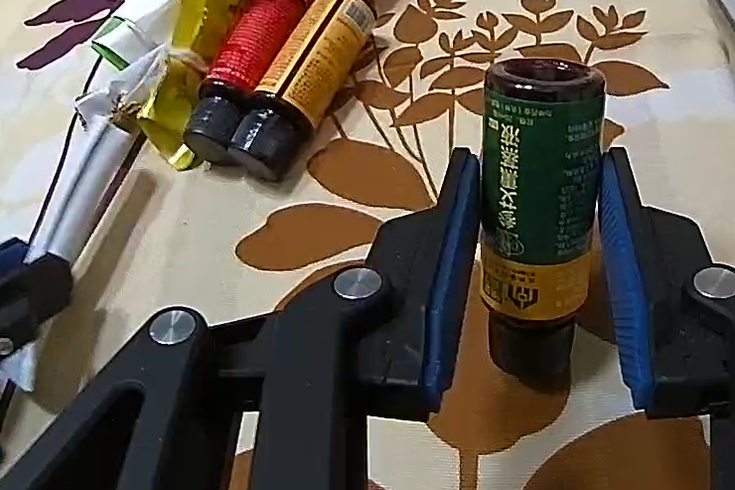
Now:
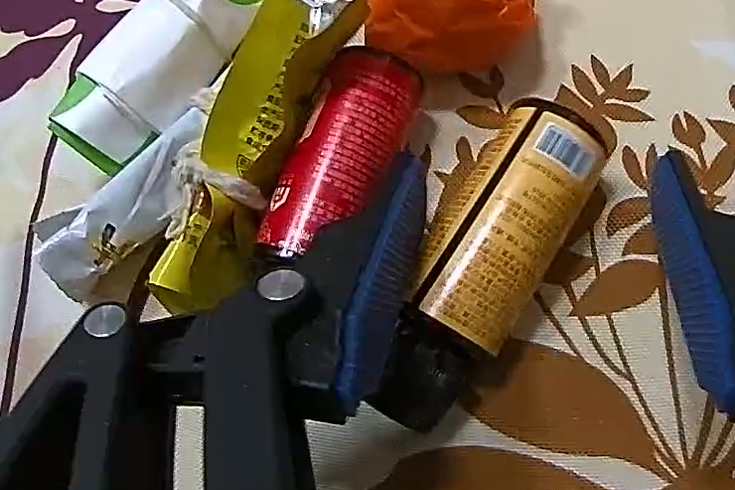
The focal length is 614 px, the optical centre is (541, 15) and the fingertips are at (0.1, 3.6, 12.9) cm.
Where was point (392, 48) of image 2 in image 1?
out of view
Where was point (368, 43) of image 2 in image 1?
out of view
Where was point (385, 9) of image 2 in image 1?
out of view
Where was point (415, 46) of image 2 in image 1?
out of view
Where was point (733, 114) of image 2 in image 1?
[521, 9]
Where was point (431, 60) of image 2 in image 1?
out of view
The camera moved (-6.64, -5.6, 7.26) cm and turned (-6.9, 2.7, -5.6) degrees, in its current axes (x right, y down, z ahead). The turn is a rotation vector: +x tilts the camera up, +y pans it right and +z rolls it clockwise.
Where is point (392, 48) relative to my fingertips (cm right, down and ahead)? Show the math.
Same point in image 1: out of view, so can't triangulate
Depth by eye ~ 14.2 cm
Right of the camera = (x - centre x) * depth / focal length = (392 - 541) * 14.2 / 614 = -3.4 cm
Down from the camera = (y - centre y) * depth / focal length = (48 - 15) * 14.2 / 614 = 0.8 cm
Offset = (right, down, depth) - fingertips = (-3.4, 0.8, 14.2) - (0.1, 3.6, 12.9) = (-3.5, -2.8, 1.3) cm
If I closed now, would that point be between the fingertips? no
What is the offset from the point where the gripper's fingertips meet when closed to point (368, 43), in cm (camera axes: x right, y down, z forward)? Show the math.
Same point in image 1: out of view, so can't triangulate
Depth by eye ~ 14.7 cm
Right of the camera ~ -4.3 cm
Down from the camera ~ 0.7 cm
Offset = (right, down, depth) - fingertips = (-4.3, 0.7, 14.7) - (0.1, 3.6, 12.9) = (-4.4, -2.9, 1.8) cm
If I closed now, would that point be between the fingertips? no
